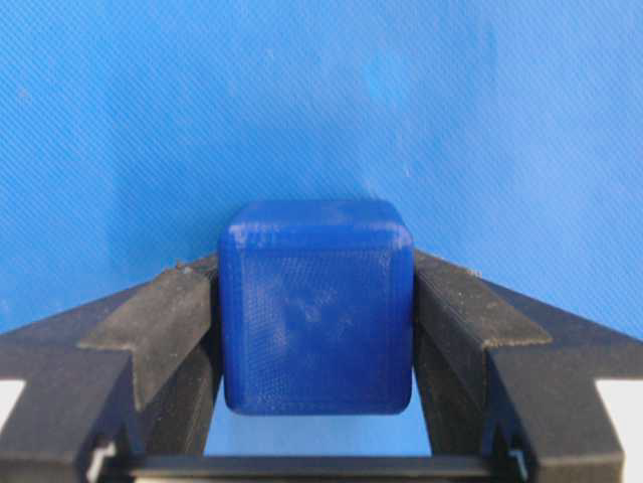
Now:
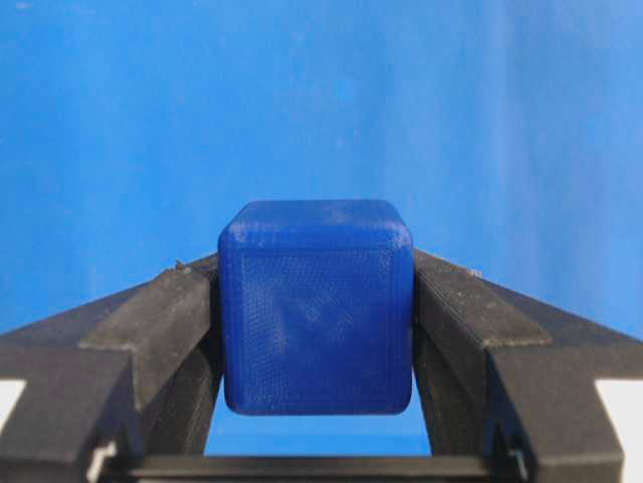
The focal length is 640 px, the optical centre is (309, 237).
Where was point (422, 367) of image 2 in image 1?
on the gripper
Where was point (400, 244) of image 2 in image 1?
moved
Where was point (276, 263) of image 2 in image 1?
moved
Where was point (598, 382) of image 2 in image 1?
on the gripper
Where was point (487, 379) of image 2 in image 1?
on the gripper
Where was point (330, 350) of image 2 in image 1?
moved
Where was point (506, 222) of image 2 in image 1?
out of view
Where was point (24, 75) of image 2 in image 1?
out of view
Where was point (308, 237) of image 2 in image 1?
moved
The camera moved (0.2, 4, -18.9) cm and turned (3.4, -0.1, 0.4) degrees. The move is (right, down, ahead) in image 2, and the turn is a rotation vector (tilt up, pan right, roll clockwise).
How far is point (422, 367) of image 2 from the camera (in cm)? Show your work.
Match in image 1: it moves with the camera, so can't triangulate
Depth by eye ≈ 13.7 cm
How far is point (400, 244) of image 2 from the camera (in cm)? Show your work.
Match in image 1: it moved, so can't triangulate
Depth by eye ≈ 12.8 cm
